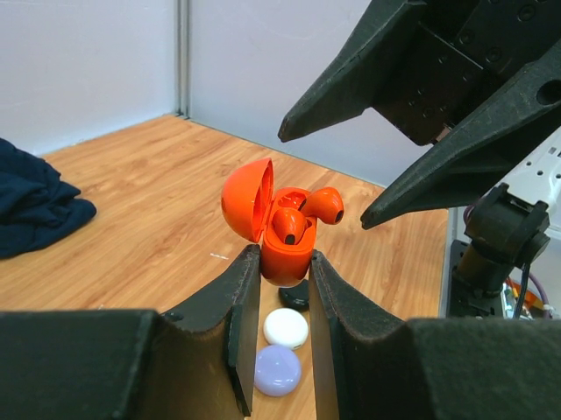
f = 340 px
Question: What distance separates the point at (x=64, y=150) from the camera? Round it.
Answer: Around 64 cm.

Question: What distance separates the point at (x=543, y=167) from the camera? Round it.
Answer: Around 40 cm.

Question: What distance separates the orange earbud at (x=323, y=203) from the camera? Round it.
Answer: Around 13 cm.

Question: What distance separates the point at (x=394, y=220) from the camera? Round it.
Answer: Around 62 cm.

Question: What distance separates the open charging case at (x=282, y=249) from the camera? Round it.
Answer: Around 12 cm.

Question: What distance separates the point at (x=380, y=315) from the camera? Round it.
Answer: Around 8 cm.

